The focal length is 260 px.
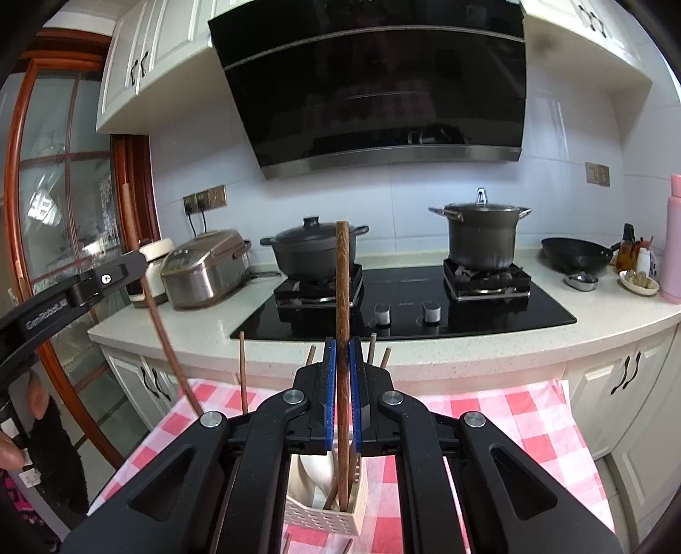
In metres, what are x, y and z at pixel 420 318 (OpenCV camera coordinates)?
(0.168, 0.079, 0.546)

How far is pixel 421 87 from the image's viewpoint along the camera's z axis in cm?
57.4

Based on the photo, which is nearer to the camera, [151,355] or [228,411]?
[228,411]

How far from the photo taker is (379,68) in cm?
54.7

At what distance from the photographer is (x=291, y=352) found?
0.494 m

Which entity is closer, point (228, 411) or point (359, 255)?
point (228, 411)

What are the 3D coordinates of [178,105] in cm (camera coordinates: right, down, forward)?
(-71.8, -77.0, 78.6)

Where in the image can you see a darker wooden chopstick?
[342, 277]

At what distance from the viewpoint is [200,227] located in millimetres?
1083

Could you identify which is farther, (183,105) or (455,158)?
(183,105)

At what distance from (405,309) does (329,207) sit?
0.534 m

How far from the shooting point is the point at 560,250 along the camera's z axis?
649 millimetres

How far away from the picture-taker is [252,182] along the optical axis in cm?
97.3

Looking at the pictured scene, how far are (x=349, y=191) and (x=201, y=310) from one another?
66.1 cm

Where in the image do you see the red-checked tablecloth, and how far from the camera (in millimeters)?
(510, 418), 344 millimeters

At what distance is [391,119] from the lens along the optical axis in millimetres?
669

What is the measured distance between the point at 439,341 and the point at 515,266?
1.133 feet

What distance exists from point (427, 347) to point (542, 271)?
0.595 m

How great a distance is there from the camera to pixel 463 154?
2.363 ft
